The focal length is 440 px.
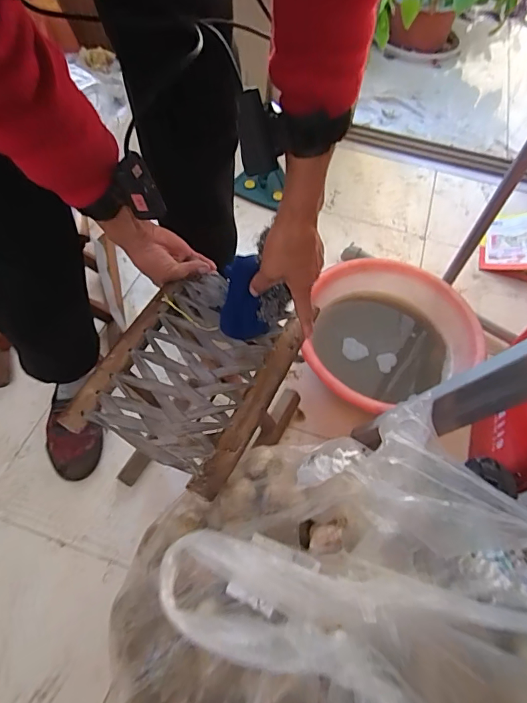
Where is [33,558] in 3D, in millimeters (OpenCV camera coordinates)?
(-342, 306, 648)

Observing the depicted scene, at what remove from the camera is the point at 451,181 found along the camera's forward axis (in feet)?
3.875

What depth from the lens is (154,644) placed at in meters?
0.388

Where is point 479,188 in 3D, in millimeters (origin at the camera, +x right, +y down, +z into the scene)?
(573, -432, 1158)

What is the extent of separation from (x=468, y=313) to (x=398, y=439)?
0.548 m

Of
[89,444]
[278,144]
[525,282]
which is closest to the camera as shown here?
[278,144]

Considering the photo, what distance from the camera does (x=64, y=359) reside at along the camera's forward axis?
2.074 ft

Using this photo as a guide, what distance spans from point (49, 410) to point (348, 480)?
1.944 feet

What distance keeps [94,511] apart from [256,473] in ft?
1.101

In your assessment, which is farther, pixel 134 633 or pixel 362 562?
pixel 134 633

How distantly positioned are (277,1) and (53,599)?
2.469 feet

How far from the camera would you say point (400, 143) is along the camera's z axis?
1.287 m

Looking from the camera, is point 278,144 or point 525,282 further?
point 525,282

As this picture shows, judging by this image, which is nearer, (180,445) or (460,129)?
(180,445)

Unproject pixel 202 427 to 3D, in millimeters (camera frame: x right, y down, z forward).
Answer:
(-69, 87, 498)

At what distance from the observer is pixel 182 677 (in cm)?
37.0

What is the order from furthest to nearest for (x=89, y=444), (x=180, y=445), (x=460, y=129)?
(x=460, y=129) > (x=89, y=444) > (x=180, y=445)

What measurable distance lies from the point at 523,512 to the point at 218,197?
0.561 m

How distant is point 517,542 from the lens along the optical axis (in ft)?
1.085

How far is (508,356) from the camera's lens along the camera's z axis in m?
0.468

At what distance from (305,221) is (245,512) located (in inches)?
11.88

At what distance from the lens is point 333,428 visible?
2.586 ft

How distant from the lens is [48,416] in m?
0.745
